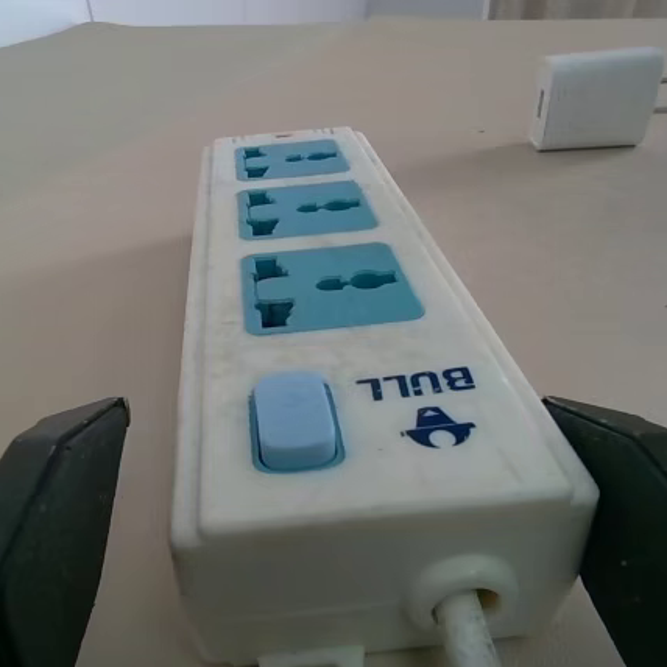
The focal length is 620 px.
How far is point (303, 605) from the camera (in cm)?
8.4
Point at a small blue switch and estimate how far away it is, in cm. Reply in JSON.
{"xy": [296, 437], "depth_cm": 8.1}
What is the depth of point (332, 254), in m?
0.13
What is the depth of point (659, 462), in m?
0.07
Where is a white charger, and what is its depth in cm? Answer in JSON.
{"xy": [594, 97], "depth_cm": 25.7}
